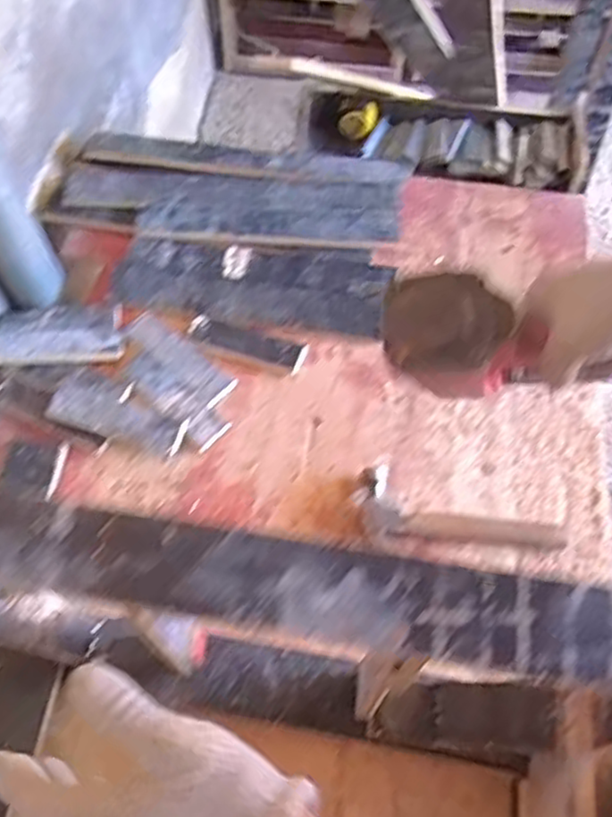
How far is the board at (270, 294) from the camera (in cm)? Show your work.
Edges: (114, 271), (384, 298)
Real size: about 38.9 cm
Size in pixels = sqrt((384 - 114)^2 + (298 - 271)^2) = 271 px
Focal length: about 710 px
Depth = focal length * real size / size in pixels = 710 * 38.9 / 271 = 101.9 cm
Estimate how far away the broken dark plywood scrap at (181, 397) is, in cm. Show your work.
Edges: (129, 359), (217, 440)
Real size: about 15.8 cm
Size in pixels = sqrt((217 - 129)^2 + (440 - 359)^2) = 120 px
Depth = focal length * real size / size in pixels = 710 * 15.8 / 120 = 93.5 cm
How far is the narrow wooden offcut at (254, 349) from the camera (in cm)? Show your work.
Edges: (186, 330), (303, 363)
Real size: about 16.7 cm
Size in pixels = sqrt((303 - 186)^2 + (363 - 330)^2) = 122 px
Depth = focal length * real size / size in pixels = 710 * 16.7 / 122 = 97.2 cm
